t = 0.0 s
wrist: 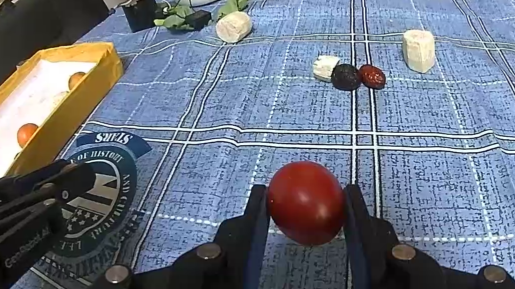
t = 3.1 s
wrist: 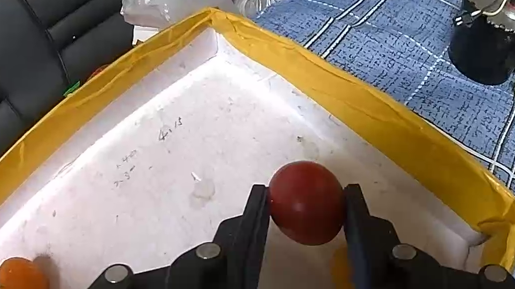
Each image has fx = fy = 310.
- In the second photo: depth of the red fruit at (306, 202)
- The red fruit at (306, 202) sits 9.5 centimeters from the camera.
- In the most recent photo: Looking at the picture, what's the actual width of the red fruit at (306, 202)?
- Width-wise, the red fruit at (306, 202) comes in at 2.6 centimeters.
